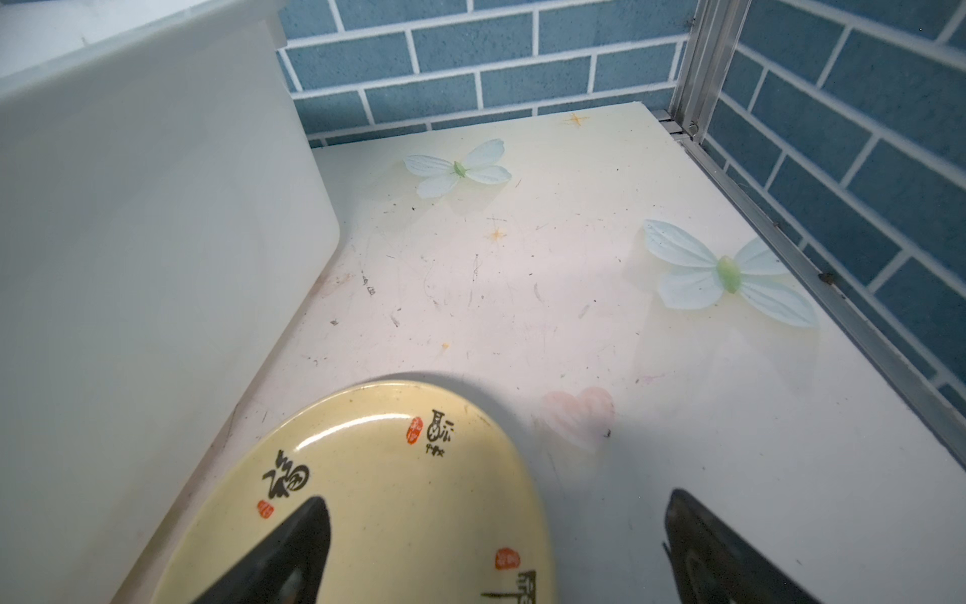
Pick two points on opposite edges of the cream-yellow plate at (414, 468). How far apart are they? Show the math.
Physical size: about 14.2 cm
Edge pixels: (214, 492), (536, 492)
Size in the image = 536 - 214 = 322 px
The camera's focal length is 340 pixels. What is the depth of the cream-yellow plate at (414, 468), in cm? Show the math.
Distance from the camera = focal length * physical size / size in the image = 340 * 14.2 / 322 = 15.0 cm
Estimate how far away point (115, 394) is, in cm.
12.5
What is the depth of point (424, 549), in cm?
14.6
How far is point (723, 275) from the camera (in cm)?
22.2
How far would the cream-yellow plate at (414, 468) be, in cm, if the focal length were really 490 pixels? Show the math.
Distance from the camera = focal length * physical size / size in the image = 490 * 14.2 / 322 = 21.6 cm
